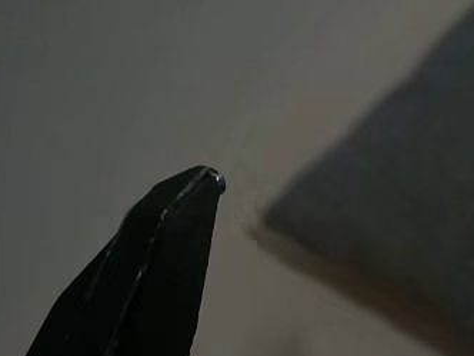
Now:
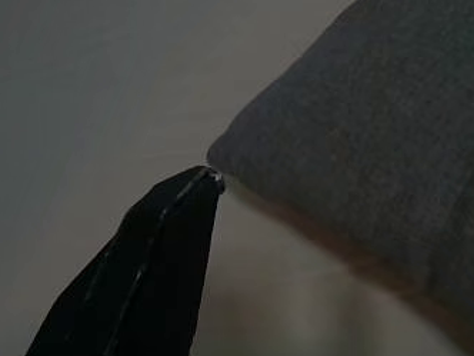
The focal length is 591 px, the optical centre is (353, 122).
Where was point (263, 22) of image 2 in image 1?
[290, 96]
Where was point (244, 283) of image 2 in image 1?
[288, 339]
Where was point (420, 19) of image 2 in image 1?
[469, 98]
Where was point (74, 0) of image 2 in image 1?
[102, 70]
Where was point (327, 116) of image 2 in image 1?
[387, 180]
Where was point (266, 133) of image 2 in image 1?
[325, 195]
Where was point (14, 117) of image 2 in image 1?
[44, 180]
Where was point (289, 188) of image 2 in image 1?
[346, 245]
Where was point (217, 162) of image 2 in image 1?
[269, 222]
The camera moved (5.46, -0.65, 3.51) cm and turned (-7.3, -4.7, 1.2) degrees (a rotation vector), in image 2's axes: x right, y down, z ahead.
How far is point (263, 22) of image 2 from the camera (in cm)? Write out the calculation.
Same point in image 1: (290, 96)
Lens distortion: small
Corrected for the turn = (290, 96) rotated by (7.3, 4.7, -1.2) degrees = (337, 21)
Disparity in x = 337 − 263 = 74 px
Pixels from centre = 337 − 353 = -16 px
Depth = (focal length × move right − pixels from centre × move ahead) ÷ disparity = (591 × 5.46 − (-16) × 3.51) ÷ 74 = (3226.86 − (-56.16)) ÷ 74 = 3283.02 ÷ 74 = 44.4 cm
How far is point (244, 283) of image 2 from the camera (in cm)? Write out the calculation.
Same point in image 1: (288, 339)
Lens distortion: small
Corrected for the turn = (288, 339) rotated by (7.3, 4.7, -1.2) degrees = (342, 257)
Disparity in x = 342 − 244 = 98 px
Pixels from centre = 342 − 353 = -11 px
Depth = (focal length × move right − pixels from centre × move ahead) ÷ disparity = (591 × 5.46 − (-11) × 3.51) ÷ 98 = (3226.86 − (-38.61)) ÷ 98 = 3265.47 ÷ 98 = 33.3 cm
